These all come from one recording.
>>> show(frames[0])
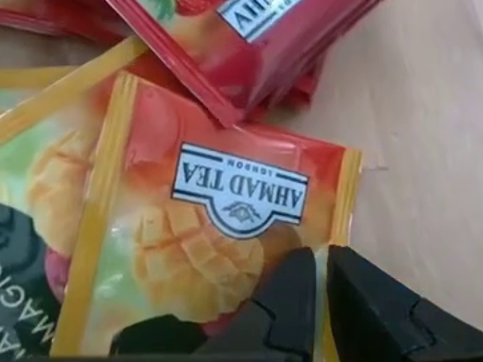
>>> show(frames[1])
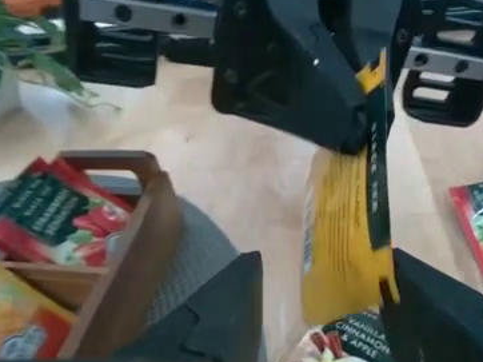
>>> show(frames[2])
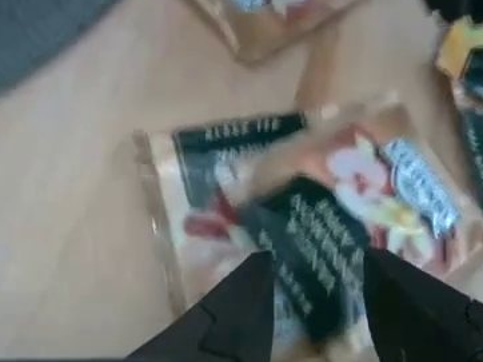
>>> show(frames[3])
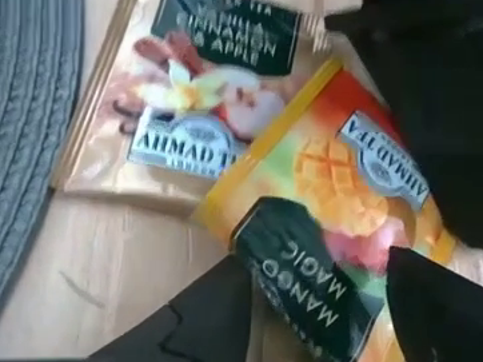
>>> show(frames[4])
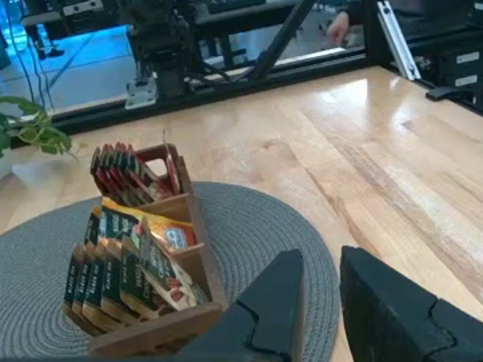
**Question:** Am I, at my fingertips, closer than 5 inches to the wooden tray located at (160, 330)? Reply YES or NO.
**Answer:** NO

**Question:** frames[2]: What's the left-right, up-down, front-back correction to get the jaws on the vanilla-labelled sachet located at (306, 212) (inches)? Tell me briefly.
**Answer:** Looks like 0.1 inches left, 0.3 inches up and 0.6 inches forward.

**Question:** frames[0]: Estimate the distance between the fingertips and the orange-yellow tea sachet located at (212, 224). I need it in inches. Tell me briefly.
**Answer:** Around 1.2 inches to the orange-yellow tea sachet located at (212, 224).

